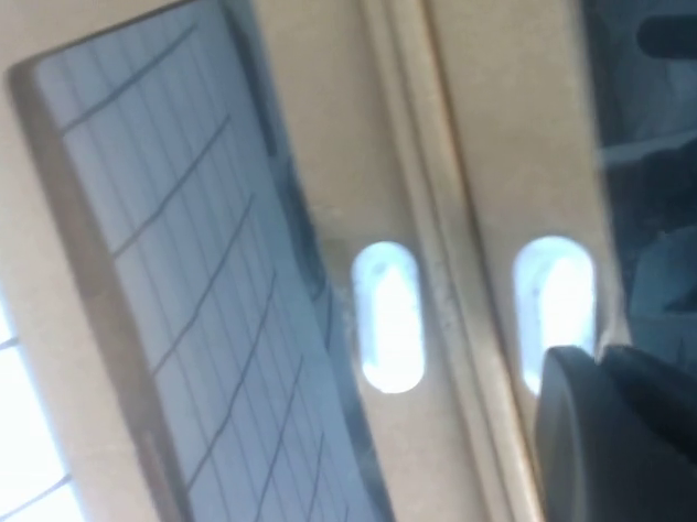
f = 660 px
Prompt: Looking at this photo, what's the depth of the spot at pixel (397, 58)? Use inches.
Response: 6.1in

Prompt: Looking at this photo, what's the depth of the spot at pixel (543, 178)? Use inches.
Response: 5.8in

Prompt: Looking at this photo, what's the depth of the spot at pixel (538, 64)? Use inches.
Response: 5.6in

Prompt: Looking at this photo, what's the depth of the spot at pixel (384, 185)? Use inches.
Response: 6.5in

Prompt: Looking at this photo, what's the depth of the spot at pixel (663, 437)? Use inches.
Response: 3.3in

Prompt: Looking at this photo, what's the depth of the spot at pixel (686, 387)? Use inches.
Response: 3.8in

